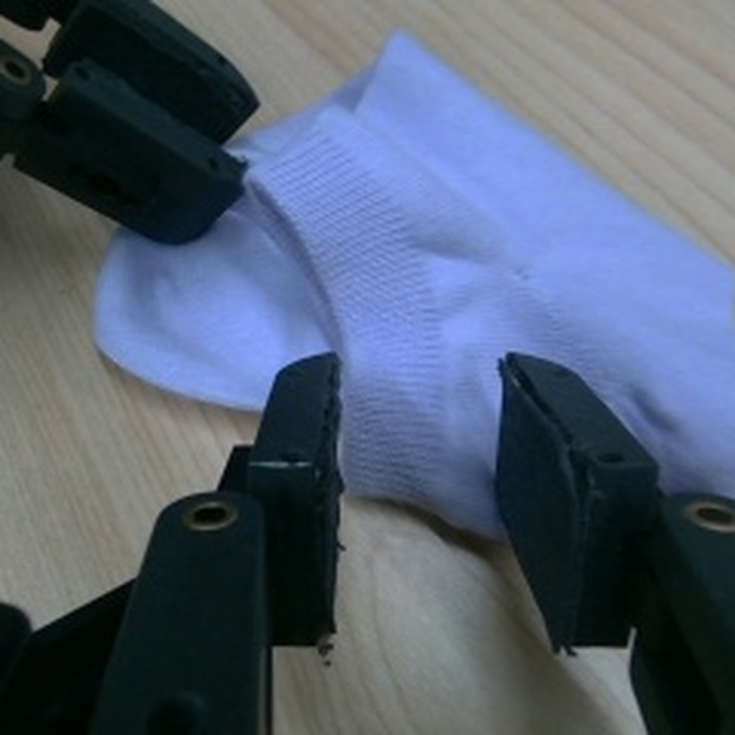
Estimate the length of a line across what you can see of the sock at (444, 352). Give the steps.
True size ≈ 7.6 cm
Opposite edges: (346, 489), (577, 169)
Size in the image = √((577 − 346)² + (489 − 169)²) = 395 px
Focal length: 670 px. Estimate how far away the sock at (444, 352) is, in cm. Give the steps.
Depth = focal length × true size ÷ size in the image = 670 × 7.6 ÷ 395 = 12.9 cm
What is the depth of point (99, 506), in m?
0.12
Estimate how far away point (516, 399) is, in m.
0.09
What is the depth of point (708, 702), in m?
0.06
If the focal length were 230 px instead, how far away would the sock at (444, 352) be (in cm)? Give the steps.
Depth = focal length × true size ÷ size in the image = 230 × 7.6 ÷ 395 = 4.4 cm
